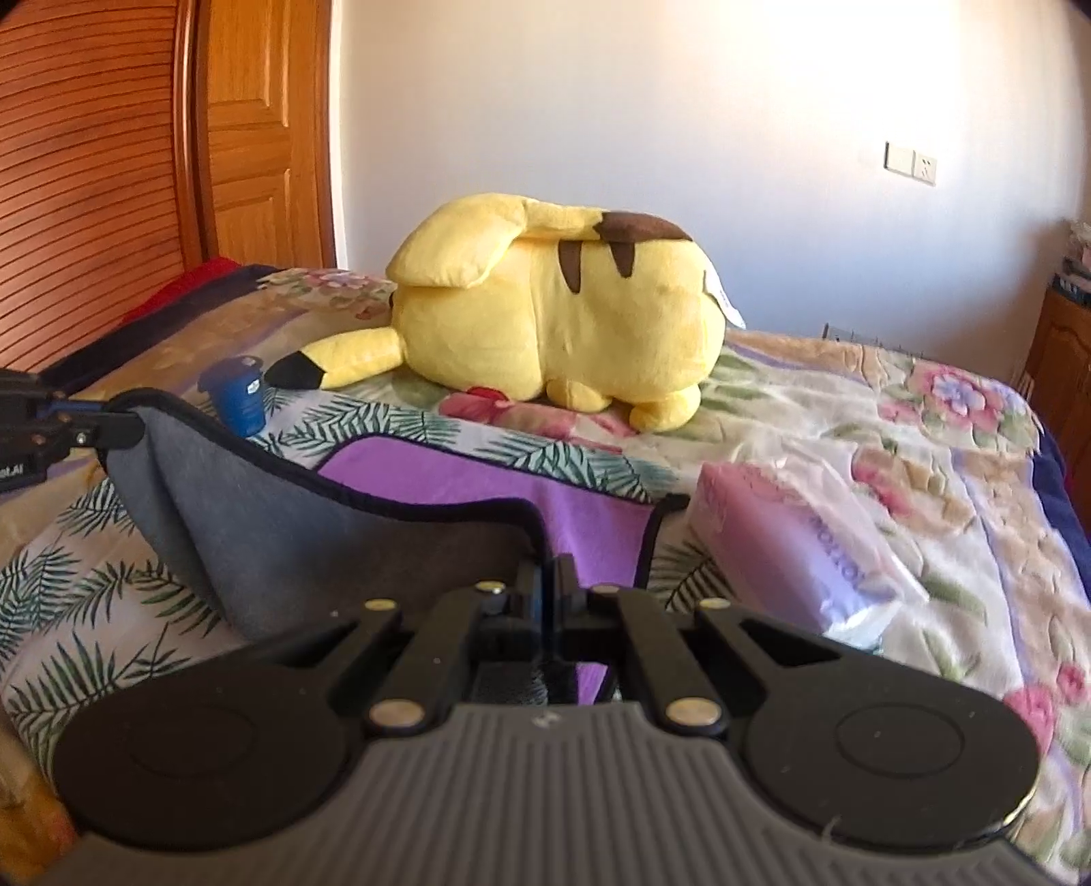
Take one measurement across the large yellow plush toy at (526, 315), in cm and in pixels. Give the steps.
Actual size ≈ 21.8 cm
Opposite edges: (515, 401), (543, 201)
Size in pixels = √((543 - 515)² + (401 - 201)²) = 202 px
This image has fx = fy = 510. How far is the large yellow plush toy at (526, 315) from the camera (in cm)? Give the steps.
Depth = focal length × actual size / size in pixels = 510 × 21.8 / 202 = 55.0 cm
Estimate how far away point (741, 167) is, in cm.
116.7
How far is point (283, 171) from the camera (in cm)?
132.9
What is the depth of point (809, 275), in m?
1.252
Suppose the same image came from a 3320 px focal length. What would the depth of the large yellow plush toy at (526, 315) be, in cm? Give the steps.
Depth = focal length × actual size / size in pixels = 3320 × 21.8 / 202 = 358.3 cm
